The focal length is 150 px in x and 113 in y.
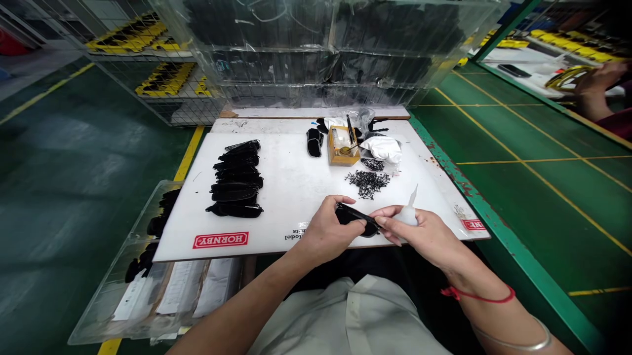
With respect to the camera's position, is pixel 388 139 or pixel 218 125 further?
pixel 218 125

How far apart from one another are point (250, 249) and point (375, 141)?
0.387 m

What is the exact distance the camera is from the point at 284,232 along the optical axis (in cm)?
27.2

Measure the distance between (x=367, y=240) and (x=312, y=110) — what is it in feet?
1.647

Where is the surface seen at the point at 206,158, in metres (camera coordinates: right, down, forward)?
(-0.251, -0.060, 0.358)

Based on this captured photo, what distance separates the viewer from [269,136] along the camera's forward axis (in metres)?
0.415

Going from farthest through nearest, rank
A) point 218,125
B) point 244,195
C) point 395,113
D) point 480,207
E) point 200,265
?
1. point 200,265
2. point 395,113
3. point 218,125
4. point 480,207
5. point 244,195

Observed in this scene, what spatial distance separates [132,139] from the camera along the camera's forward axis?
1394 millimetres

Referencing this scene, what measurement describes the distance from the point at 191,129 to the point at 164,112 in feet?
0.833

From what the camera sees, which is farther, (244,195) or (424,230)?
(244,195)

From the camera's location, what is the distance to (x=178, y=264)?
0.600 m

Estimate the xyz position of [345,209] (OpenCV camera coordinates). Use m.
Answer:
(0.049, 0.065, 0.232)

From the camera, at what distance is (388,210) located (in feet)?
0.742

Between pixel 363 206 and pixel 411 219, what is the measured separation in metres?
0.114

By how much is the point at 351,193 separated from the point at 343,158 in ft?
0.329

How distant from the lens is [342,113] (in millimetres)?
456

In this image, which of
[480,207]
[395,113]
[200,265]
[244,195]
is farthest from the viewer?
[200,265]

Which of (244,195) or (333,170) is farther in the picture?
(333,170)

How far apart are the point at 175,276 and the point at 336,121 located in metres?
0.937

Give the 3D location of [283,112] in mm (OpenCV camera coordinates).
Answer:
(-94, -274, 489)

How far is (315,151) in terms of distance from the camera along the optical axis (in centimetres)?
38.5

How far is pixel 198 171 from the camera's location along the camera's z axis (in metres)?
0.336

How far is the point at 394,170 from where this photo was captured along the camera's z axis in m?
0.369
